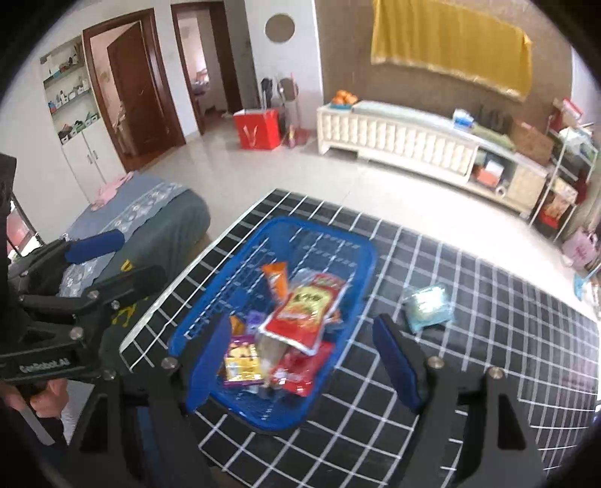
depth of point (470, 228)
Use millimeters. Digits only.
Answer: 1059
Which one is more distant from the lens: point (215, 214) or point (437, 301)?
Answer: point (215, 214)
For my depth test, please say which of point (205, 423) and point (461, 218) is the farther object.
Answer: point (461, 218)
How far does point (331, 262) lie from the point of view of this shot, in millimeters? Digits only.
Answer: 435
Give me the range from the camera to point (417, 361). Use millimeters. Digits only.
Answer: 76
